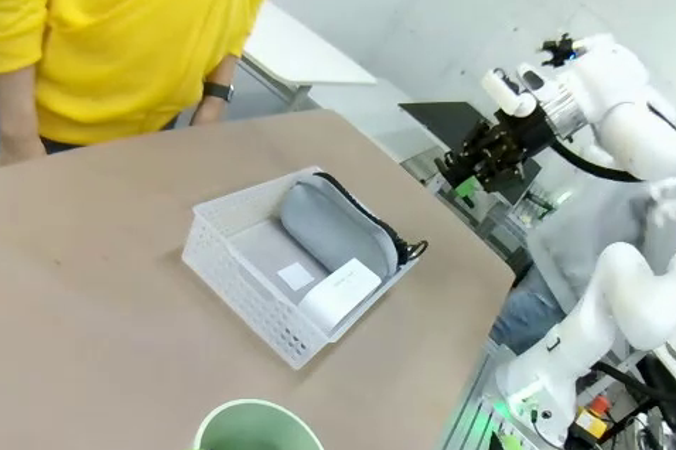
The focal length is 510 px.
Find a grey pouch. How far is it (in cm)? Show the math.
Pixel: (330, 222)
Edges: (288, 194), (397, 269)
Span in pixels = sqrt((397 - 288)**2 + (269 - 194)**2) = 132 px
Actual span ~ 18.5 cm
Depth = focal length * actual span / span in pixels = 510 * 18.5 / 132 = 71.5 cm
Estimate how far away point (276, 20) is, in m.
1.56
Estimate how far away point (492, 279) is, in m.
1.02
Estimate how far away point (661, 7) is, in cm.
223.6
